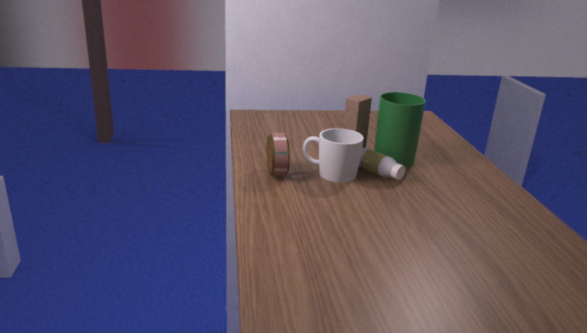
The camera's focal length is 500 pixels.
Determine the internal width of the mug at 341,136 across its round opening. 0.080 m
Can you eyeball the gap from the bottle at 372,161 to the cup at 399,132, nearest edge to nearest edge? 0.017 m
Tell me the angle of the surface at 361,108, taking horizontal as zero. 90°
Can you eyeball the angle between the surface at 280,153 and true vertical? 26°
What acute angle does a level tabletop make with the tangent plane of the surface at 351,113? 90°
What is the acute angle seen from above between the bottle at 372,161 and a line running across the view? 47°
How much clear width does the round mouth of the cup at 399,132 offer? 0.089 m
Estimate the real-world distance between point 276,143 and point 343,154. 0.130 m
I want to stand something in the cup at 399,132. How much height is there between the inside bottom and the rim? 0.136 m
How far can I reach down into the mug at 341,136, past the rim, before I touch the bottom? 0.079 m
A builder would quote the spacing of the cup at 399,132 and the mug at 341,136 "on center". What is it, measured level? 0.157 m
